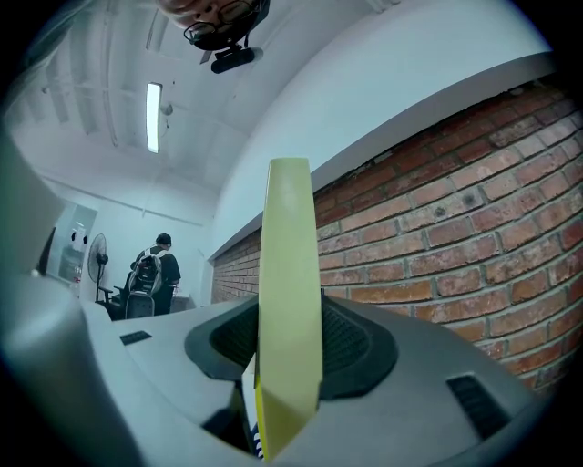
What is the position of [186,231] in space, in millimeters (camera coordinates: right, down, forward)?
(-2113, 21, 2342)

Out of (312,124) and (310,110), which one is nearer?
(312,124)

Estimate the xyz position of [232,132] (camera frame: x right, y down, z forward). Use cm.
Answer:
(-91.6, -149.2, 175.4)

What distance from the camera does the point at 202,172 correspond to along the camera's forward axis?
2.484 metres

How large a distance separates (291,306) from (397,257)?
0.364m

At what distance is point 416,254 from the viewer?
0.898 ft

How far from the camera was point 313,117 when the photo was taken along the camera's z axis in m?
0.546

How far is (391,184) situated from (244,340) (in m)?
0.486

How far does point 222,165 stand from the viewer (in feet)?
7.741

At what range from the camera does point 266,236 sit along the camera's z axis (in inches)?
3.77

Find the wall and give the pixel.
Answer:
[456, 229]

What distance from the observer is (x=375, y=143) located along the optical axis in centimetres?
33.0

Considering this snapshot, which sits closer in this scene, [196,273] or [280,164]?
[280,164]

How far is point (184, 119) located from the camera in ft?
4.559

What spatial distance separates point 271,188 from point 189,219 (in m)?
3.138

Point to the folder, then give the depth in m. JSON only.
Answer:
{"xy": [289, 274], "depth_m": 0.086}

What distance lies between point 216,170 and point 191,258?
1808mm

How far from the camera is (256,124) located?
166.8 cm

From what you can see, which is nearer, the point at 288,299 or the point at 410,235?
the point at 288,299
